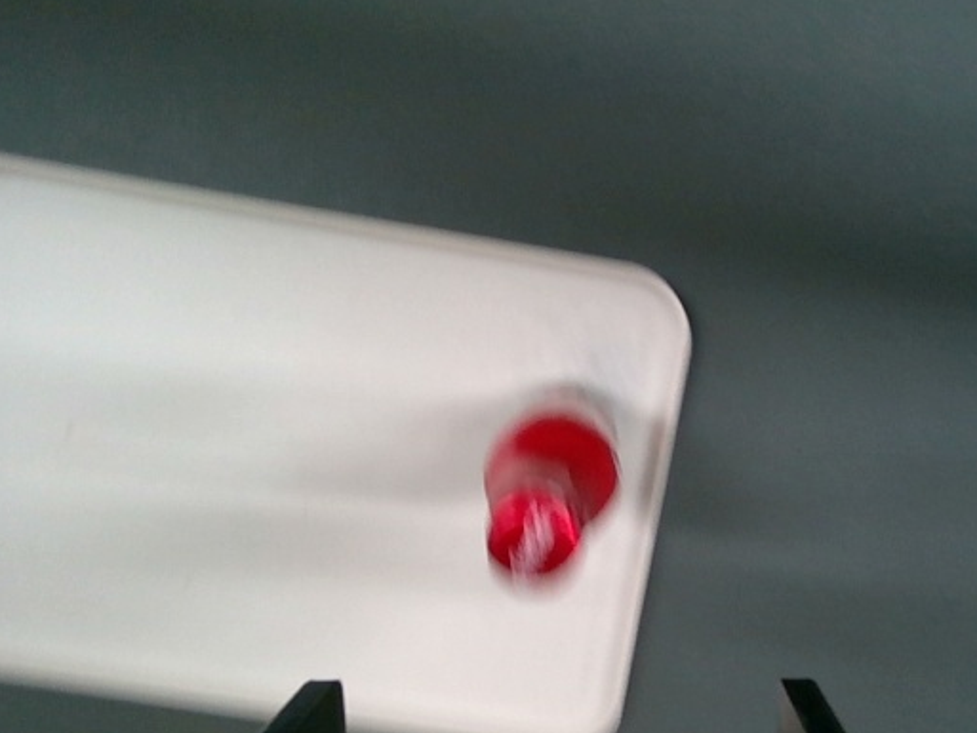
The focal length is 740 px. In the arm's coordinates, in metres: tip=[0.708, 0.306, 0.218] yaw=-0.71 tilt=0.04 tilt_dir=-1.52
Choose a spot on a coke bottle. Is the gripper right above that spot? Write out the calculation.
Coke bottle: at (547, 488)
Going straight down, the gripper lands at: (562, 581)
Offset right in the image ≈ -0.003 m
Offset up in the image ≈ 0.029 m
Image right, in the arm's axes = (cos(yaw), sin(yaw)) = (cos(-0.71), sin(-0.71)) = (0.758, -0.652)
Image up, in the arm's axes = (-sin(yaw), cos(yaw)) = (0.652, 0.758)
Move = offset right × image right + offset up × image up = -0.003 × (0.758, -0.652) + 0.029 × (0.652, 0.758) = (0.017, 0.024) m
Goal = tip + move = (0.708, 0.306) + (0.017, 0.024) = (0.725, 0.330) m
Length of the move = √(0.017² + 0.024²) = 0.029 m
Lined up (within 0.02 m)? 0.029 ≥ 0.02, so no
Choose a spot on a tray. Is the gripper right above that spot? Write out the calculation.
Tray: at (269, 520)
Going straight down, the gripper lands at: (562, 581)
Offset right in the image ≈ -0.162 m
Offset up in the image ≈ -0.022 m (measured in the arm's xy plane; from this camera angle, the point appears above the landing spot)
Image right, in the arm's axes = (cos(yaw), sin(yaw)) = (cos(-0.71), sin(-0.71)) = (0.758, -0.652)
Image up, in the arm's axes = (-sin(yaw), cos(yaw)) = (0.652, 0.758)
Move = offset right × image right + offset up × image up = -0.162 × (0.758, -0.652) + (-0.022) × (0.652, 0.758) = (-0.137, 0.089) m
Goal = tip + move = (0.708, 0.306) + (-0.137, 0.089) = (0.571, 0.395) m
Length of the move = √((-0.137)² + 0.089²) = 0.163 m
Lined up (within 0.02 m)? 0.163 ≥ 0.02, so no
